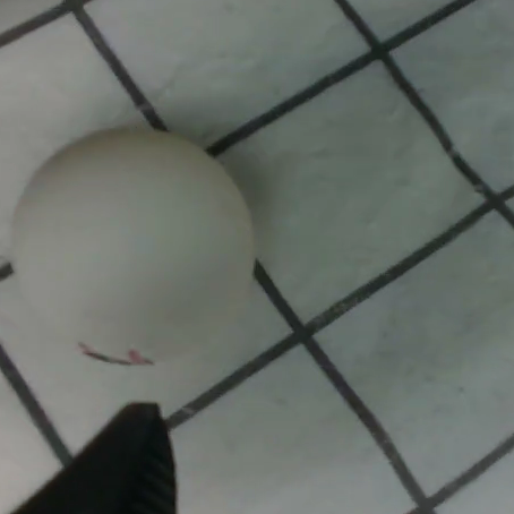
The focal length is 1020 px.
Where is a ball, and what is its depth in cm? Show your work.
Location: (147, 274)
Edge pixels: (49, 159), (221, 330)
Span in the image = √((221 - 49)² + (330 - 159)²) = 243 px
Real span ≈ 4.2 cm
Depth = focal length × real span / span in the image = 1020 × 4.2 / 243 = 17.6 cm
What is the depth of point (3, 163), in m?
0.196
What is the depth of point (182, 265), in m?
0.168
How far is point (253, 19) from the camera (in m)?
0.213
